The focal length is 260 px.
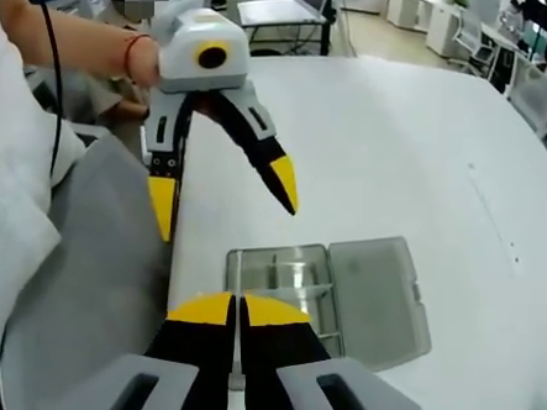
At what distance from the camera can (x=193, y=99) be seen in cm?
21.2

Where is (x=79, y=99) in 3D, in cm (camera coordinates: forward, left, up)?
(75.4, 74.9, 40.3)

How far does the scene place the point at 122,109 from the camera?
29.85 inches

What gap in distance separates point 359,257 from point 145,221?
0.927 feet

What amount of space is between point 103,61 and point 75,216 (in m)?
0.180

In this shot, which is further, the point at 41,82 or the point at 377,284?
the point at 41,82

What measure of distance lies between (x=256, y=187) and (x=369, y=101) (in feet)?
1.222

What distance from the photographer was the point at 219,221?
1.209 feet

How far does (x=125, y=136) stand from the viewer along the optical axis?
2.769 feet

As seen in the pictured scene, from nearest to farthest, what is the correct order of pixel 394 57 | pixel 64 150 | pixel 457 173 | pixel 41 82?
pixel 64 150, pixel 457 173, pixel 41 82, pixel 394 57

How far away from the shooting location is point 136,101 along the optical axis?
0.778 metres

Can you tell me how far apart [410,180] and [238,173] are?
304mm

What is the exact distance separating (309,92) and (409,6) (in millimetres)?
4388

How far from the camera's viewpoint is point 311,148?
461mm

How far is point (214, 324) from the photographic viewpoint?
0.086 m

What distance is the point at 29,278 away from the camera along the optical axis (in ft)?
0.472

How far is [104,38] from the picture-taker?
7.97 inches

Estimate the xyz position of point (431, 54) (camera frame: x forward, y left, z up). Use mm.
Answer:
(2696, -2280, 1951)

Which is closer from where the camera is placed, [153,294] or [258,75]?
[153,294]

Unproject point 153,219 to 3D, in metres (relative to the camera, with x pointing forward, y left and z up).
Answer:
(0.336, 0.165, -0.022)

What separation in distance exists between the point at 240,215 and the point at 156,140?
0.208 meters

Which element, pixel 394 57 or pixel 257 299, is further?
pixel 394 57

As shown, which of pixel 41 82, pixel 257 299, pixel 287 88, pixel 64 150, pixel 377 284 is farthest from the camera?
pixel 41 82
